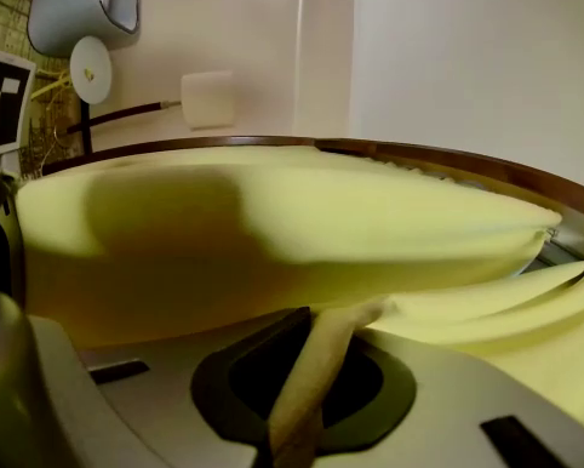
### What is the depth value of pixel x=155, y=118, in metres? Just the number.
1.225

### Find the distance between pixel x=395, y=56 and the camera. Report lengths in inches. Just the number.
35.1

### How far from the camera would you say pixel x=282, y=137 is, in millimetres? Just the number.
1166

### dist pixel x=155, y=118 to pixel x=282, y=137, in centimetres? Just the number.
117.9

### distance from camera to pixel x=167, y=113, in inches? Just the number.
48.3

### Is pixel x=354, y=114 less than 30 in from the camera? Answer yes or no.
no

